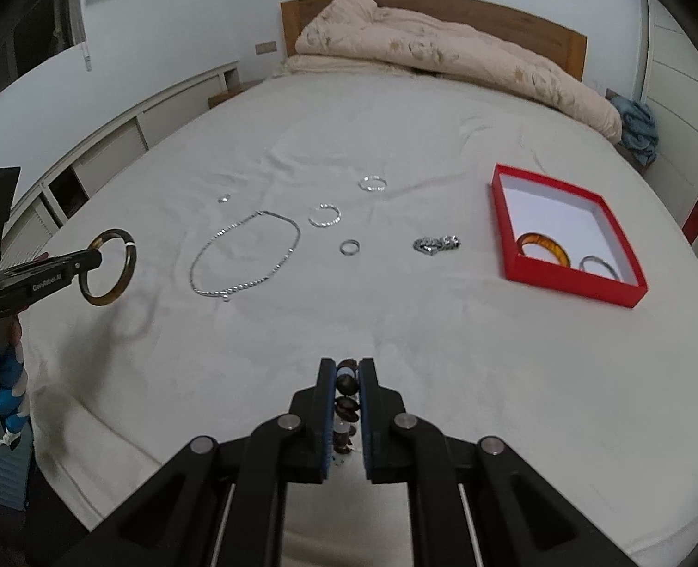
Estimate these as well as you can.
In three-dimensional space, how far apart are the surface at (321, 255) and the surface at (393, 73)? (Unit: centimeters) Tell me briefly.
~121.6 cm
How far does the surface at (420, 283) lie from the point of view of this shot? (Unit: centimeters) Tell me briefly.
Estimated at 26.8 cm.
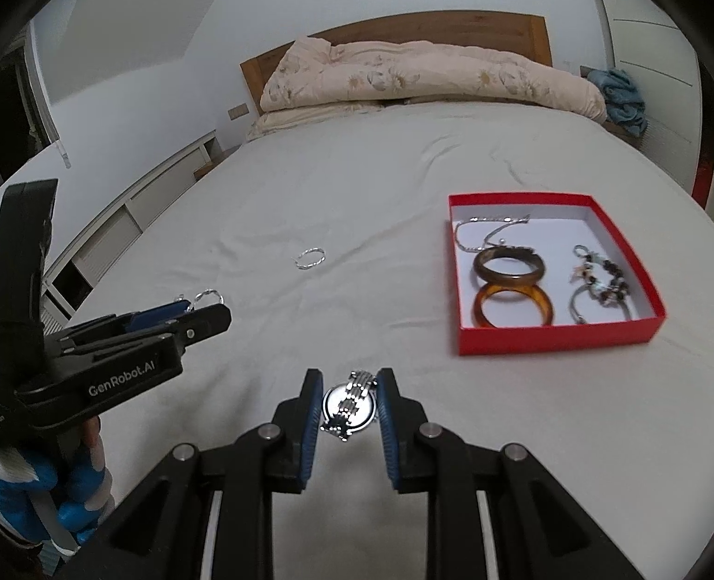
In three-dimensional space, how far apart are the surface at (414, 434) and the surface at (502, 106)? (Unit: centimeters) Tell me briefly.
~121.3 cm
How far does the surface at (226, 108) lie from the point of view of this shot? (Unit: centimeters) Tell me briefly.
Estimated at 158.3 cm.
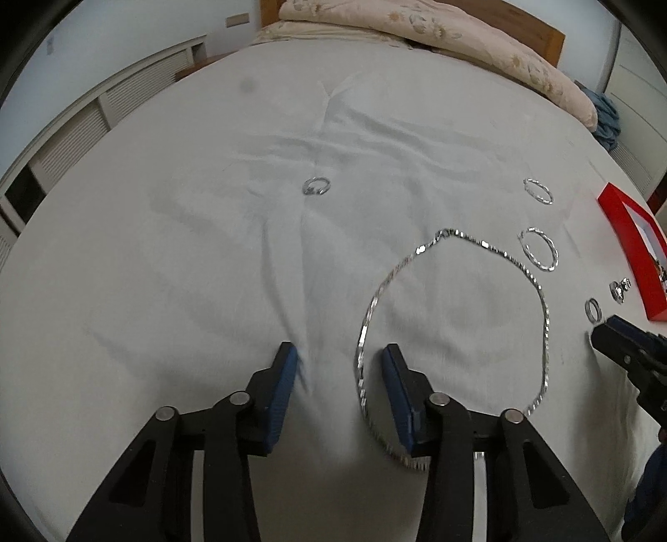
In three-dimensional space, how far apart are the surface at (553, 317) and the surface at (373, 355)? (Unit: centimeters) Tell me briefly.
~13.2 cm
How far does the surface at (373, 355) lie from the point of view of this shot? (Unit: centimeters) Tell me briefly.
Estimated at 11.9 cm.
